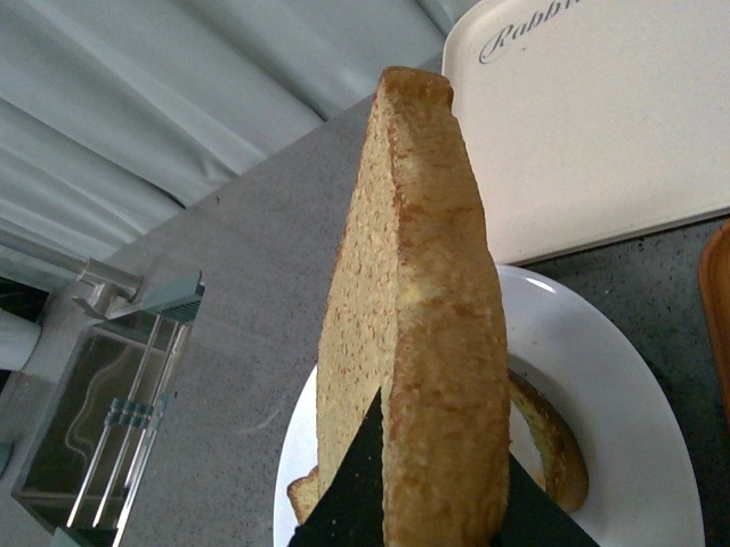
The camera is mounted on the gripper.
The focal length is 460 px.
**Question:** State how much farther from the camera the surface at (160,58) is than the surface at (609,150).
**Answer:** 0.230 m

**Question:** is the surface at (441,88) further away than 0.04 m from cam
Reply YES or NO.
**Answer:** YES

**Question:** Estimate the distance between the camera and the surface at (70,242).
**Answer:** 1.018 m

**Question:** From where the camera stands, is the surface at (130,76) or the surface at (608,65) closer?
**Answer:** The surface at (608,65)

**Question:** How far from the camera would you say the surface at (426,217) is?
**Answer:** 0.075 m

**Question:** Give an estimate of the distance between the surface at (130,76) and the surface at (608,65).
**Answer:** 0.500 m

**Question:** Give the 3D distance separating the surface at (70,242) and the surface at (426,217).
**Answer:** 1.164 m

